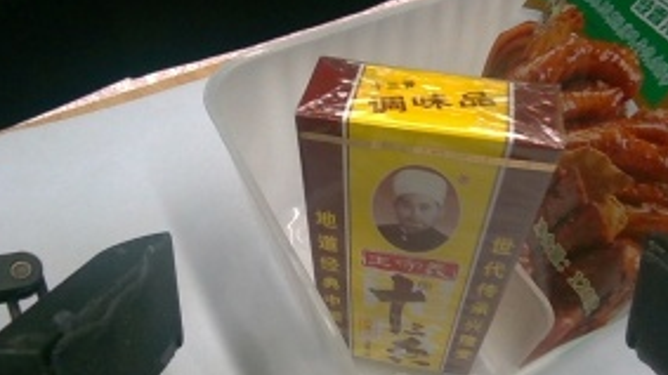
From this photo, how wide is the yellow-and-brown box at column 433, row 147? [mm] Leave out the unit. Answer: 57
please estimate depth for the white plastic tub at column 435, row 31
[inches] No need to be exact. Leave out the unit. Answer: 9
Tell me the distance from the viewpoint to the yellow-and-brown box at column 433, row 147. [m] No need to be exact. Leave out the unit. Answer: 0.12
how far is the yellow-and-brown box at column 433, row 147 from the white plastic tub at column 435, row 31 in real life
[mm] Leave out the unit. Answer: 141
